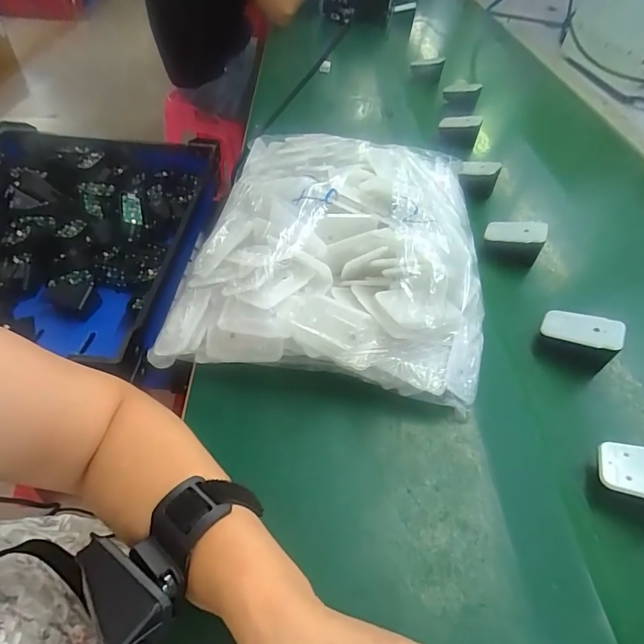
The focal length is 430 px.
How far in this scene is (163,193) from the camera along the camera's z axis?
2.726 feet

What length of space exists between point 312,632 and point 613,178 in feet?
3.645

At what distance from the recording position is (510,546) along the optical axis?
30.3cm

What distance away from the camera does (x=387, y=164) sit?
424 millimetres

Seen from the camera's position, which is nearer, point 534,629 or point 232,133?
point 534,629

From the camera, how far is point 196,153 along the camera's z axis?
86.0 centimetres

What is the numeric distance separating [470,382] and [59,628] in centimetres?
37.8

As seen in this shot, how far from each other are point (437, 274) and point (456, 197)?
167 mm

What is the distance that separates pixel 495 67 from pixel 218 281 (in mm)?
1092

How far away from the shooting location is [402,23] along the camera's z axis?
3.585 ft

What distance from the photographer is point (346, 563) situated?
297 mm

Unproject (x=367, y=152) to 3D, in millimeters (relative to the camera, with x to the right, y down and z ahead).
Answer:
(47, -173, 439)

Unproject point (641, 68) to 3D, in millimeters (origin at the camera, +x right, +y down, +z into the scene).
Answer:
(577, -458, 775)

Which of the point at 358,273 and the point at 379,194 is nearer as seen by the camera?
the point at 358,273

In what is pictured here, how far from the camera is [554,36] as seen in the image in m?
1.020

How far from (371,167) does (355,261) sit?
0.118 metres

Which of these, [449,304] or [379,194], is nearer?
[449,304]

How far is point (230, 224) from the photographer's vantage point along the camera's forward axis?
0.396m

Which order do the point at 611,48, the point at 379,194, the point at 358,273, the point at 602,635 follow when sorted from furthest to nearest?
the point at 611,48 → the point at 379,194 → the point at 358,273 → the point at 602,635

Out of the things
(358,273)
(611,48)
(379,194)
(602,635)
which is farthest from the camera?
(611,48)

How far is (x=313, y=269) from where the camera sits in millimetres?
384

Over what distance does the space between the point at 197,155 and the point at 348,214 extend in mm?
580

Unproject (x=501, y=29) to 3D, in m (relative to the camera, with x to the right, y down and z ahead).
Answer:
(0.426, -0.696, 1.021)
